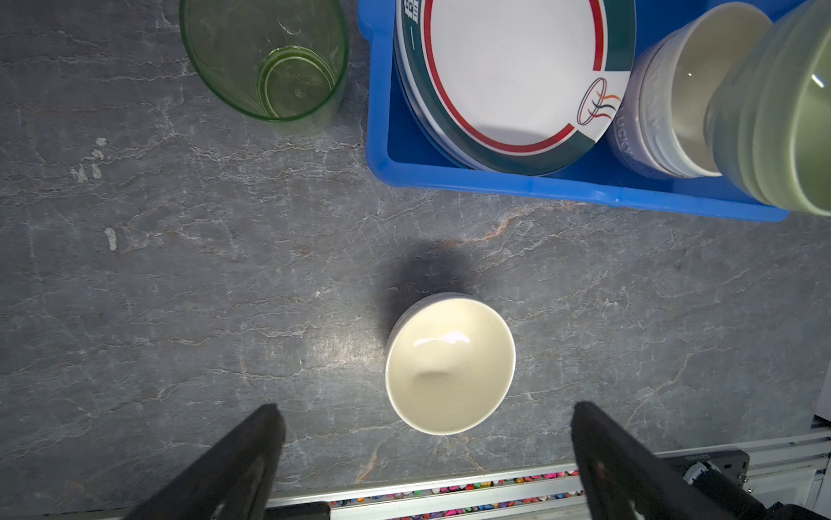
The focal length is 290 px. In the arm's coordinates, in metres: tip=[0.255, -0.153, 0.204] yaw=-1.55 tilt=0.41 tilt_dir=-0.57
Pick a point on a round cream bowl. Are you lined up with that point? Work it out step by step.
Round cream bowl: pixel (451, 351)
Where the gripper would land: (369, 285)
Error right in the picture ≈ 0.084 m
Error up in the picture ≈ -0.071 m
Picture right, in the arm's axes = (cos(yaw), sin(yaw)) = (cos(-1.55), sin(-1.55)) = (0.021, -1.000)
Picture up, in the arm's axes = (-sin(yaw), cos(yaw)) = (1.000, 0.021)
Move = error right · picture right + error up · picture up = 0.084 · (0.021, -1.000) + (-0.071) · (1.000, 0.021) = (-0.069, -0.085) m
Goal = tip + move = (0.255, -0.153) + (-0.069, -0.085) = (0.186, -0.238) m
Length of the move = √((-0.069)² + (-0.085)²) = 0.109 m
Lined up (within 0.02 m)? 0.109 ≥ 0.02, so no
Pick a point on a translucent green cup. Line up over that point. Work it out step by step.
Translucent green cup: pixel (266, 49)
Where the gripper would land: (369, 285)
Error right in the picture ≈ -0.077 m
Error up in the picture ≈ 0.185 m
Picture right, in the arm's axes = (cos(yaw), sin(yaw)) = (cos(-1.55), sin(-1.55)) = (0.021, -1.000)
Picture up, in the arm's axes = (-sin(yaw), cos(yaw)) = (1.000, 0.021)
Move = error right · picture right + error up · picture up = -0.077 · (0.021, -1.000) + 0.185 · (1.000, 0.021) = (0.183, 0.081) m
Goal = tip + move = (0.255, -0.153) + (0.183, 0.081) = (0.438, -0.072) m
Length of the move = √(0.183² + 0.081²) = 0.200 m
Lined up before the move (within 0.02 m)? 0.200 ≥ 0.02, so no
